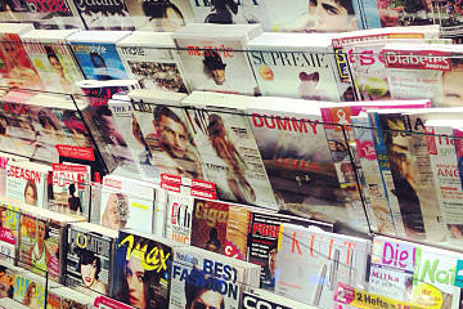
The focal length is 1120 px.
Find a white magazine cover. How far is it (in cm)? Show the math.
Location: (229, 147)
Edge pixels: (202, 92), (257, 205)
Apparent size = √((257 − 202)² + (205 − 92)²) = 126 px
Real size ≈ 24.6 cm
Depth = focal length × real size / apparent size = 1120 × 24.6 / 126 = 218.7 cm
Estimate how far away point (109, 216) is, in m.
2.462
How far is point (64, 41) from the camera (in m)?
2.369
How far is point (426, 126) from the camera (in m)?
1.835
